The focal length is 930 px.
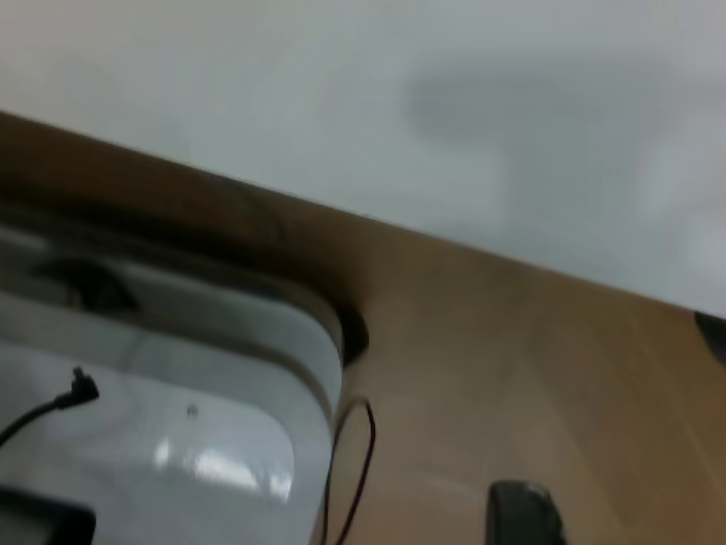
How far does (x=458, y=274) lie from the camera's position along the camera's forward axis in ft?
3.578

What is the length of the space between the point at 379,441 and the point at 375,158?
2.697 feet

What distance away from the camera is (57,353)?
2.213 ft

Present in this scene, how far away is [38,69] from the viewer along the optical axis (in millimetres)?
367

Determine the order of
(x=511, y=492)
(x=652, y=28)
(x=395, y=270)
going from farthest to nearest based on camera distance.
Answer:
(x=395, y=270), (x=652, y=28), (x=511, y=492)

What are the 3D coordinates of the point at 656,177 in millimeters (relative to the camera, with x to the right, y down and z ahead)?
(115, -37, 369)

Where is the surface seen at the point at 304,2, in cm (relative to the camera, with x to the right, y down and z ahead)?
(-2.2, -10.3, 35.6)

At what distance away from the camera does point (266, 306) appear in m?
0.819

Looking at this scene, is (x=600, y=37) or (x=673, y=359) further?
(x=673, y=359)

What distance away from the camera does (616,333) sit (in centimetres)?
109.8

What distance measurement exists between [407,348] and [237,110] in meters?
0.773

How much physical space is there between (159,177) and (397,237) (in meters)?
0.284

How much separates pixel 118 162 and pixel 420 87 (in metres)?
0.771

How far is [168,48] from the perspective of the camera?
36.3 centimetres

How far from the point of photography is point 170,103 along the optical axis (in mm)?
368

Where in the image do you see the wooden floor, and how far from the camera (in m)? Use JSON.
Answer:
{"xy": [600, 425], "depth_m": 1.127}

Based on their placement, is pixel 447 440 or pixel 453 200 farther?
pixel 447 440

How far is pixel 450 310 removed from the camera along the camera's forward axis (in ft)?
3.617
